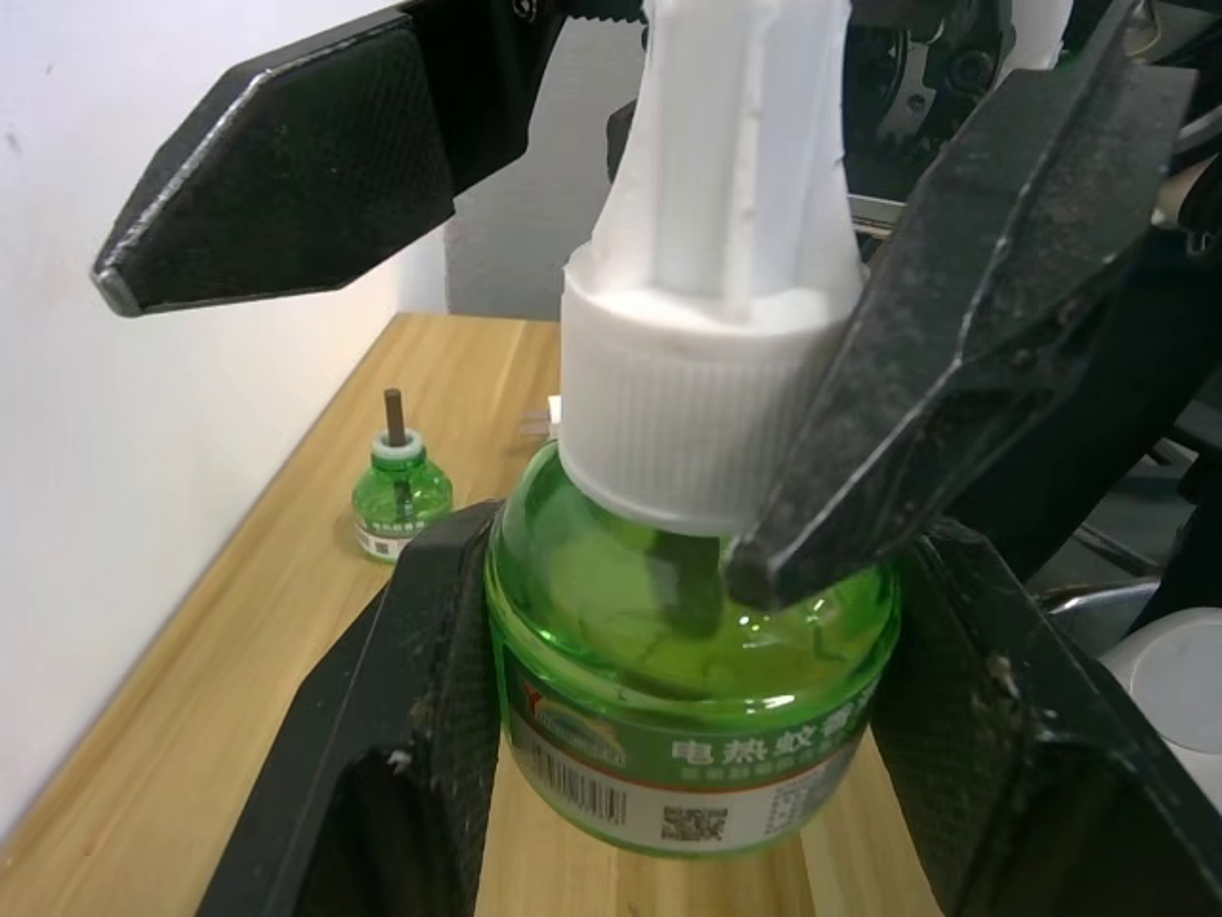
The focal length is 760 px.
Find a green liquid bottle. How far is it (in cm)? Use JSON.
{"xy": [688, 650], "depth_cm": 6.2}
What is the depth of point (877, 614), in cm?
6.7
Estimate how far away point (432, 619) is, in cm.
6.7
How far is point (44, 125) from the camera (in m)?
0.226
